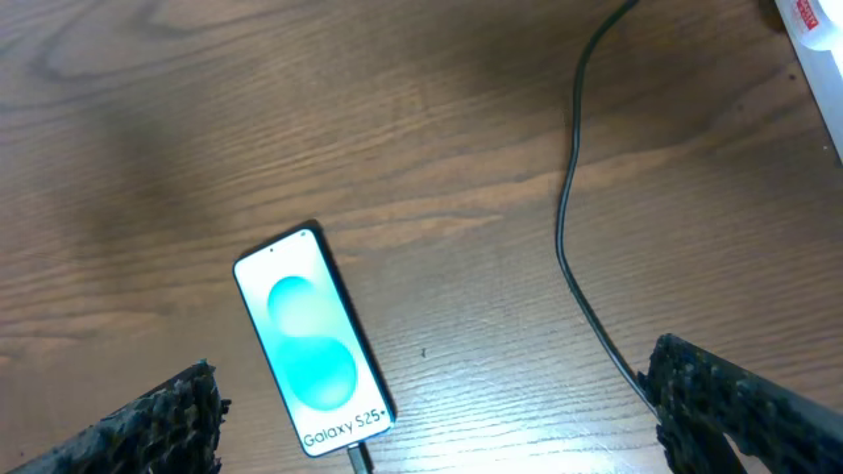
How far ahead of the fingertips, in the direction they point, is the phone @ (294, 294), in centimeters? 19.6cm along the approach axis.
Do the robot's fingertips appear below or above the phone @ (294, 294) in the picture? The robot's fingertips appear below the phone @ (294, 294) in the picture.
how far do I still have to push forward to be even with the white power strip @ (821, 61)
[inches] The white power strip @ (821, 61) is 7.6in ahead.
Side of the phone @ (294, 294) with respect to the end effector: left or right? It's left for the phone @ (294, 294).
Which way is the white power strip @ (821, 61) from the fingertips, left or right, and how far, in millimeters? It's 231mm right.
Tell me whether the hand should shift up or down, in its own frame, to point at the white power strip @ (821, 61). It's up in the gripper's frame.
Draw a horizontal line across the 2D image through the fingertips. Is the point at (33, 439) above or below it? The point at (33, 439) appears below the fingertips in the 2D image.
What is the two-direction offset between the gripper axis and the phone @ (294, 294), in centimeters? It's 9.2cm left and 10.0cm down in the gripper's frame.
